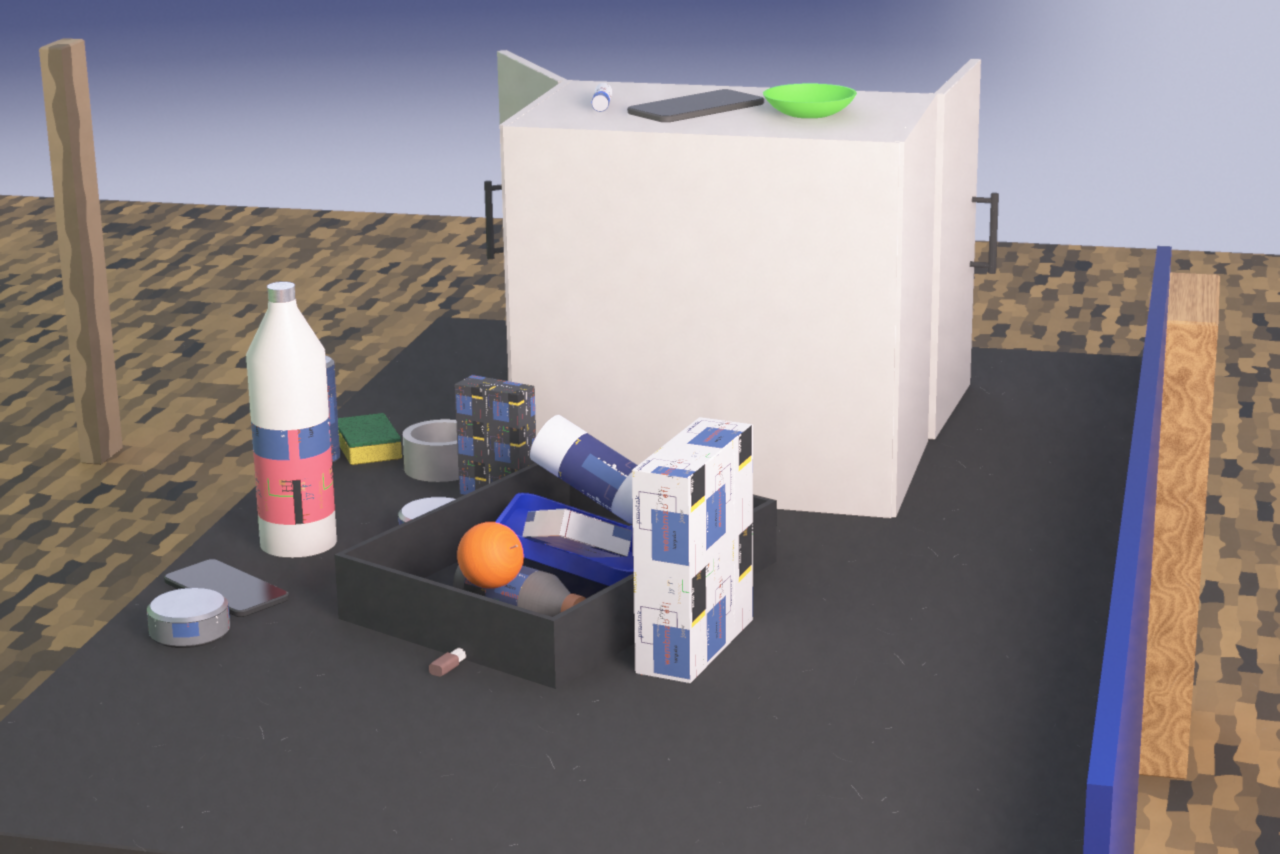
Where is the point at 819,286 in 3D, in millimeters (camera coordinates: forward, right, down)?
(2730, 207, -162)

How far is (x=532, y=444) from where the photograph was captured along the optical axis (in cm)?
279.5

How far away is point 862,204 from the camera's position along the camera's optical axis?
2684mm

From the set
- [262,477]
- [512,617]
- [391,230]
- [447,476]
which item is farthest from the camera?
[391,230]

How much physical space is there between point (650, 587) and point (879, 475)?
1.664 feet

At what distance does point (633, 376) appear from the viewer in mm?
2826

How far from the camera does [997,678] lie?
239.0 cm

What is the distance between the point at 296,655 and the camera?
97.10 inches

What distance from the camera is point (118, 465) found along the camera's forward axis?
539.9 cm

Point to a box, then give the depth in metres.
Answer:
(492, 429), 2.781 metres

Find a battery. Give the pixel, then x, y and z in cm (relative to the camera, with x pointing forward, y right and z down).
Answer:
(601, 97), at (282.3, -4.6, -39.3)

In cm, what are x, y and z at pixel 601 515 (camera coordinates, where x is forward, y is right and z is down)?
(281.5, -4.6, 10.5)

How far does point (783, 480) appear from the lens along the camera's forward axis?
2.821 m

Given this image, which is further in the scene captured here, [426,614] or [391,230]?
[391,230]

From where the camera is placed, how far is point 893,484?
9.157ft

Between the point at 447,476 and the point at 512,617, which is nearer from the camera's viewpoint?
the point at 512,617

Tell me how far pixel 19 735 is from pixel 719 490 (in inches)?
28.71

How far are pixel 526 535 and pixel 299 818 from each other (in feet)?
1.650

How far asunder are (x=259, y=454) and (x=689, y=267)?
1.775ft
